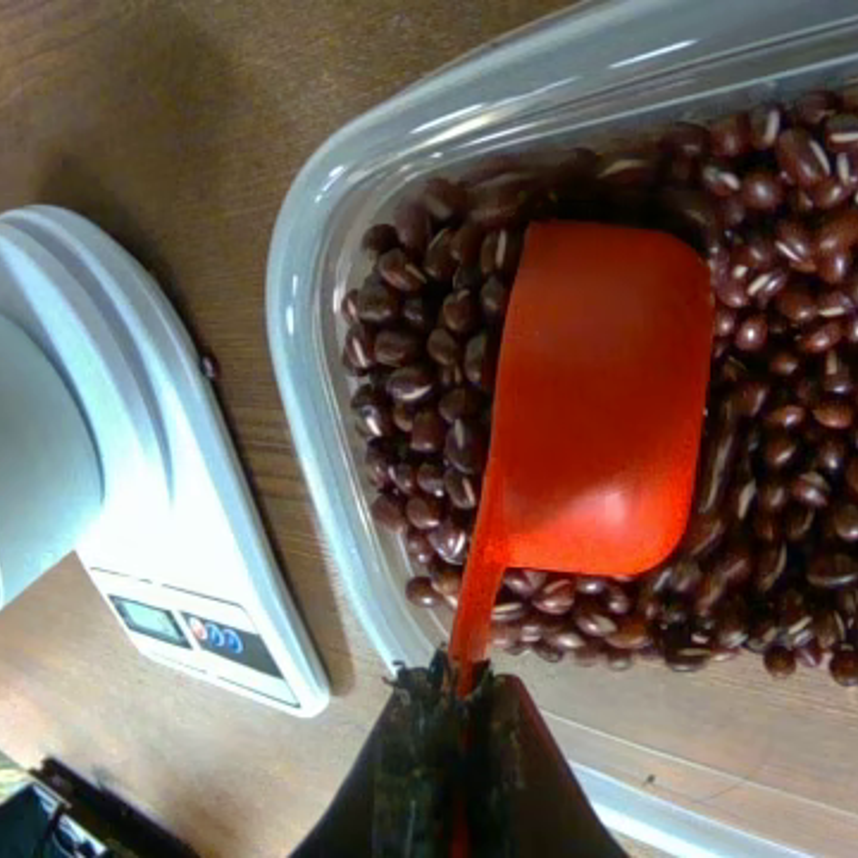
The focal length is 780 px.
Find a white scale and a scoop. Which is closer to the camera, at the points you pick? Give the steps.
White scale: at (177, 558), depth ≈ 31.5 cm
Scoop: at (611, 306), depth ≈ 10.2 cm
Comparison: 10.2 < 31.5
Answer: scoop
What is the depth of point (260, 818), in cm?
44.3
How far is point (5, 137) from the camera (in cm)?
31.8
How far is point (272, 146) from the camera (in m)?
0.224
